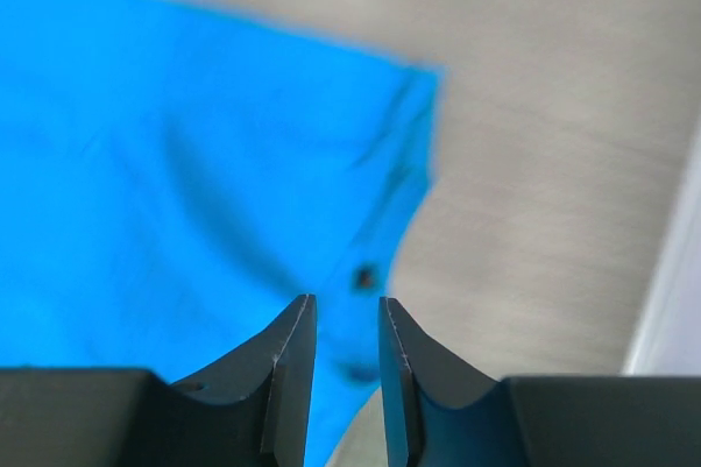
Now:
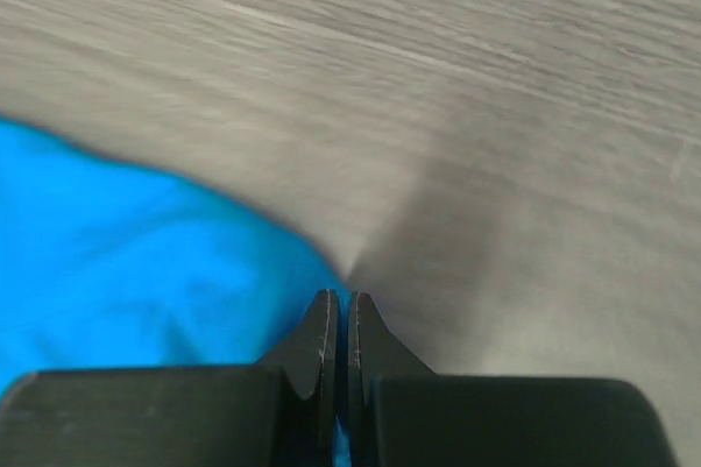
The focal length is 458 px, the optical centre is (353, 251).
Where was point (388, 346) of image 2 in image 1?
on the gripper
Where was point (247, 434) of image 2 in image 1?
on the gripper
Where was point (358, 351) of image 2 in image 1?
on the gripper
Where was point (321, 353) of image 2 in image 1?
on the gripper
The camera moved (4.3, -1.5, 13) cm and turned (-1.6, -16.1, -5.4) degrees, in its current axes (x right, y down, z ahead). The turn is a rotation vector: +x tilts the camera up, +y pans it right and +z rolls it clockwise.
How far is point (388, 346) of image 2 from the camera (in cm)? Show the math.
Same point in image 1: it moves with the camera, so can't triangulate
Depth by eye ~ 9.8 cm
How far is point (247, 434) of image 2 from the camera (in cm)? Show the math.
Same point in image 1: it moves with the camera, so can't triangulate
Depth by eye ~ 4.2 cm
